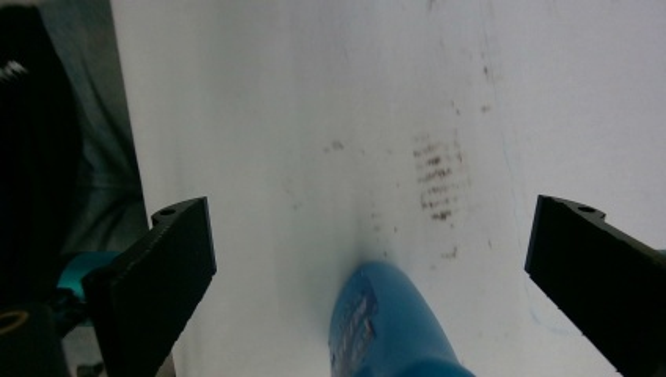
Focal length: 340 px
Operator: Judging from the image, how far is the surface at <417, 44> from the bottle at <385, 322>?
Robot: About 218 mm apart.
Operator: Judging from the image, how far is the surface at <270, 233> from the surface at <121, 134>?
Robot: About 255 mm apart.
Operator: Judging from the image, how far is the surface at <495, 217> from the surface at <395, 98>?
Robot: About 130 mm apart.
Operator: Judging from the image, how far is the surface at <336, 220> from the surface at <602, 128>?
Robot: About 235 mm apart.
